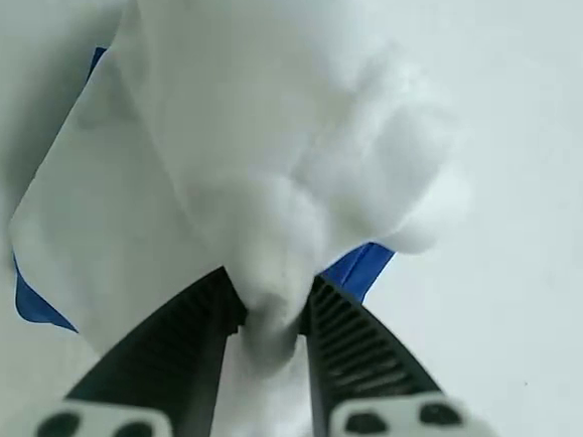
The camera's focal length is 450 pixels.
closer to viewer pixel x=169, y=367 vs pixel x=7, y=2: pixel x=169, y=367
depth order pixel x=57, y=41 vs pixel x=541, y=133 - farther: pixel x=541, y=133
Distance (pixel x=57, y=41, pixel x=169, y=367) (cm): 18.0
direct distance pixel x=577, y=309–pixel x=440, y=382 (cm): 11.1
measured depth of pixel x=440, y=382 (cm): 28.2
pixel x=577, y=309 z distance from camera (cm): 30.7
